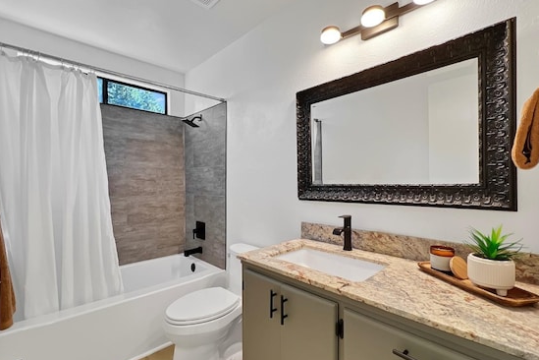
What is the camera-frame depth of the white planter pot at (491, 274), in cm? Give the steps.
Opposite edges: (467, 274), (516, 274)
Real span across the view ~ 16.1 cm
Span in the image = 516 - 467 = 49 px
Focal length ~ 260 px
Depth = focal length * real span / span in the image = 260 * 16.1 / 49 = 85.4 cm
